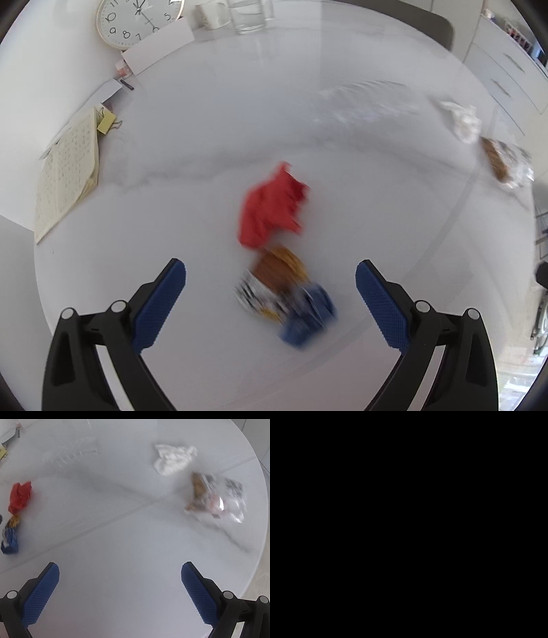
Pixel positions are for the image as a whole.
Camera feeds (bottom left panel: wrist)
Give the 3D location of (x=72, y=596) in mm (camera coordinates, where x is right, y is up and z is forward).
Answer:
(-94, -107, 200)

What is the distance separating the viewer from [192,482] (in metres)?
0.26

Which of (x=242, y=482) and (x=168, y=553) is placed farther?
(x=242, y=482)

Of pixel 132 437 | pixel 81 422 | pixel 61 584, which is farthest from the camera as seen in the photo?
pixel 81 422

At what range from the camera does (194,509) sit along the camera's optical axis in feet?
0.68

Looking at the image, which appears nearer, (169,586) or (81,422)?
(169,586)

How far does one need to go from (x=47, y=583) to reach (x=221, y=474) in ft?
1.09

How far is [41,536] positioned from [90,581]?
129 mm

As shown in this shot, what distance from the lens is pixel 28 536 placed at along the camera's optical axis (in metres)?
0.24

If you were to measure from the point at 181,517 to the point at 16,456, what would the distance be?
0.57 meters

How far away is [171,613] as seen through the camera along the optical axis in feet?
0.60

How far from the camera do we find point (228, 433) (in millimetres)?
313

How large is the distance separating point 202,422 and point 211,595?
477 mm

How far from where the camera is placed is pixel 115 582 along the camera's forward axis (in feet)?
0.67

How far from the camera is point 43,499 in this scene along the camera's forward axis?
27.0 cm

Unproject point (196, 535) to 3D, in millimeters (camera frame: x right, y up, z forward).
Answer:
(97, -12, 221)

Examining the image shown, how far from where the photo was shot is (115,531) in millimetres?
233

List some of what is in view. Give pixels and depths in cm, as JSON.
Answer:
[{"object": "crumpled white tissue", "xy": [173, 458], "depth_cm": 24.8}]
